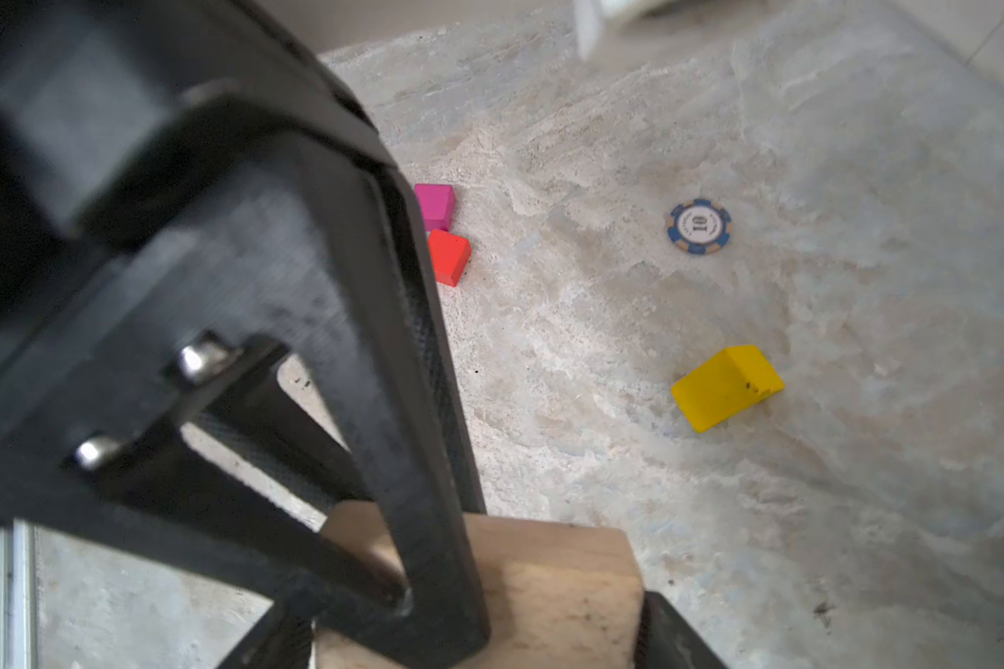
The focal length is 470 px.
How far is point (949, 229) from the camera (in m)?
0.290
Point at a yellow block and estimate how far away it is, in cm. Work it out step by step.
Position in the image: (735, 379)
Edge pixels: (680, 408), (768, 361)
Apparent size = √((768 - 680)² + (408 - 361)²) = 100 px
Real size ≈ 5.5 cm
Distance = focal length × real size / apparent size = 470 × 5.5 / 100 = 25.9 cm
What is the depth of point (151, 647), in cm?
29.1
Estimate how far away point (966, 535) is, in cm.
23.6
